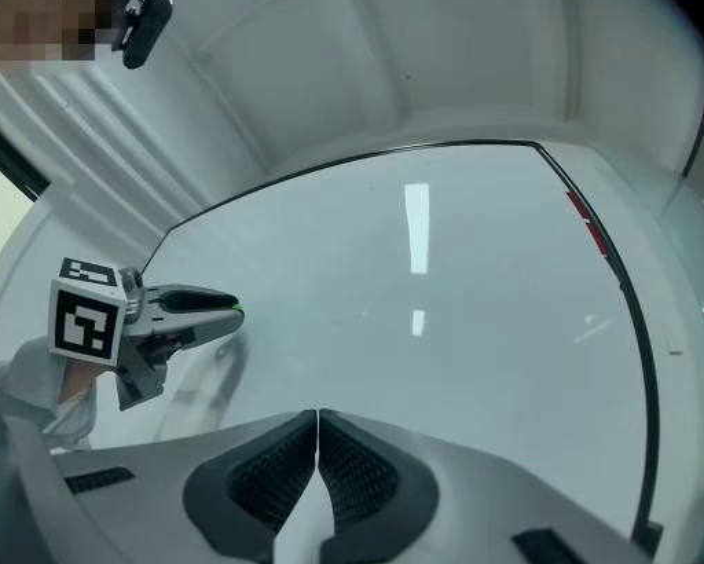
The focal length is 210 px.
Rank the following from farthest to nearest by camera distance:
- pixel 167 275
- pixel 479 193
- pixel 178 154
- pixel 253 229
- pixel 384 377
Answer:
1. pixel 178 154
2. pixel 167 275
3. pixel 253 229
4. pixel 479 193
5. pixel 384 377

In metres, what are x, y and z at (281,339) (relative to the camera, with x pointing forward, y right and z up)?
(0.225, -0.081, -0.066)

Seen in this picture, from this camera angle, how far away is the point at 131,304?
128mm

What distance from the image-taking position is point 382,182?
34.8 cm

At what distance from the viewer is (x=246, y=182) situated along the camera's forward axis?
1735 millimetres

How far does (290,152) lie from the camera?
6.264 feet

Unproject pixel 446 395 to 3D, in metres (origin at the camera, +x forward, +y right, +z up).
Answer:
(0.151, 0.080, -0.090)

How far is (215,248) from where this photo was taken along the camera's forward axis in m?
0.42

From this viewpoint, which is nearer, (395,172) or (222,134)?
(395,172)

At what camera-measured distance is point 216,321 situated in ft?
0.59

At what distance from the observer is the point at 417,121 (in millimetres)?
1608

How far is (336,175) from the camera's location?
41.4cm

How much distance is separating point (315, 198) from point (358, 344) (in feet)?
0.97

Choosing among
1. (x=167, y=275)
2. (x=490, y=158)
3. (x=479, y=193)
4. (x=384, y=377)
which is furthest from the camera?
(x=167, y=275)

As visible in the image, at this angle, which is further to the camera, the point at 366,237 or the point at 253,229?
the point at 253,229

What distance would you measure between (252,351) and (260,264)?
5.88 inches

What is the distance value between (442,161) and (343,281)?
0.945 feet

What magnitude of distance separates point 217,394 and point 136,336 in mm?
133

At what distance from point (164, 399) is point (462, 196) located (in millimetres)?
549

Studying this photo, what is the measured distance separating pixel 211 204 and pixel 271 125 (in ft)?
4.18

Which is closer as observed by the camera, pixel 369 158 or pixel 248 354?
pixel 248 354

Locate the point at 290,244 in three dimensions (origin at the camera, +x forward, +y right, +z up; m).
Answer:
(0.323, -0.097, 0.062)

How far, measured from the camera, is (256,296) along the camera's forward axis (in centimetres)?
27.9
